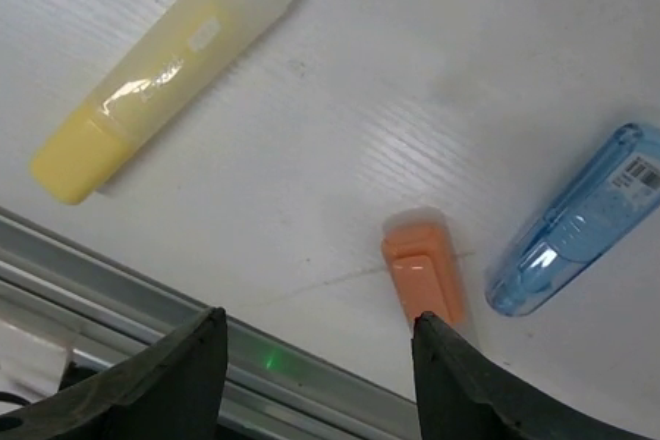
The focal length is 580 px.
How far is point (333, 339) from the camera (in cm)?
25.9
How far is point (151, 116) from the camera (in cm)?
19.2
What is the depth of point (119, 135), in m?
0.196
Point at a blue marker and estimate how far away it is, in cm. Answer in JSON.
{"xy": [585, 220], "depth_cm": 19.1}
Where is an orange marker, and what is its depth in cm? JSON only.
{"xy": [423, 272], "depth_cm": 20.9}
